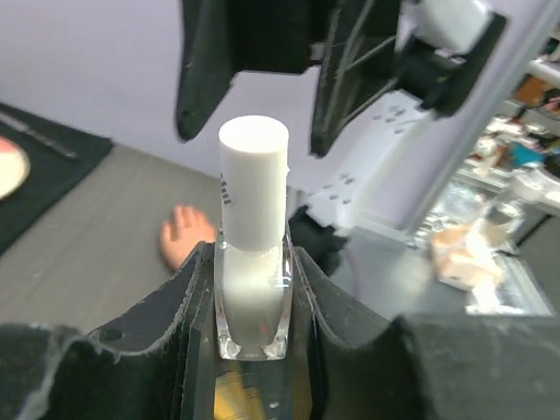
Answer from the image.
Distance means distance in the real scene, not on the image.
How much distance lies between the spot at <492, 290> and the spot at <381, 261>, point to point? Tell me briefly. The distance is about 20.2 cm.
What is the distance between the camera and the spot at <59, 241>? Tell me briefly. Around 58.3 cm.
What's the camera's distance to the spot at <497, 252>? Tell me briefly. Somewhere near 100.5 cm.
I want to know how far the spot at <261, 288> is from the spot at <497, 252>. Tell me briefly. About 103.1 cm apart.
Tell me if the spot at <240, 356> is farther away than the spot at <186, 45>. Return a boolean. False
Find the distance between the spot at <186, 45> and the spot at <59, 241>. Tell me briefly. I get 49.9 cm.
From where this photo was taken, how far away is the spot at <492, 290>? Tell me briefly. Depth: 79.4 cm.
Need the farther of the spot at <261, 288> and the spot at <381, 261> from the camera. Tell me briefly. The farther one is the spot at <381, 261>.
